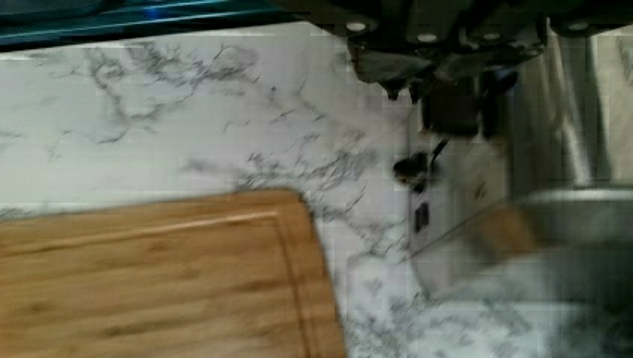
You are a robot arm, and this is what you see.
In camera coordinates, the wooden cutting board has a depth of 320 mm.
